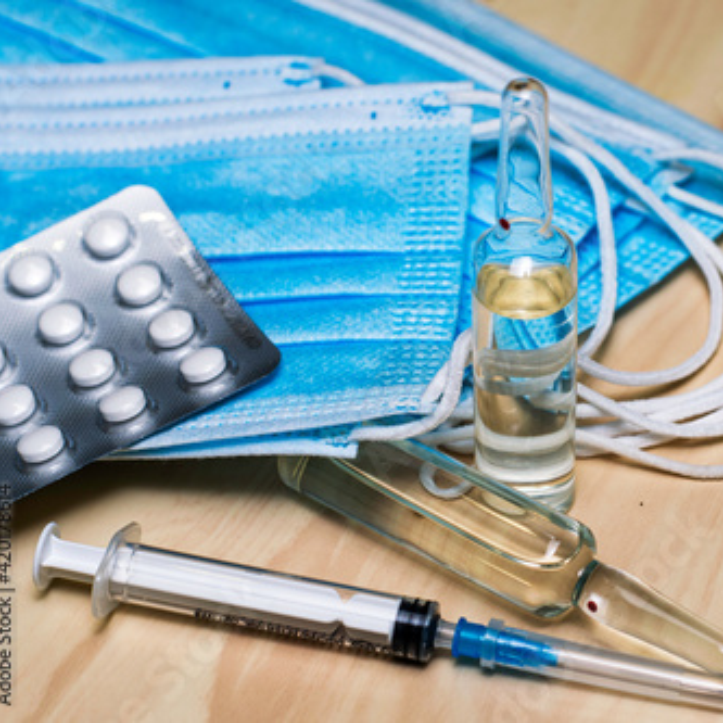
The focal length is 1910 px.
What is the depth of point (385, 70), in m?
0.409
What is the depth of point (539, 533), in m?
0.325
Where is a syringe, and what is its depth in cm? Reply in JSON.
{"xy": [361, 622], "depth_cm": 31.7}
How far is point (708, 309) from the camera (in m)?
0.385
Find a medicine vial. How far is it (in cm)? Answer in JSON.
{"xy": [526, 318], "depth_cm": 31.6}
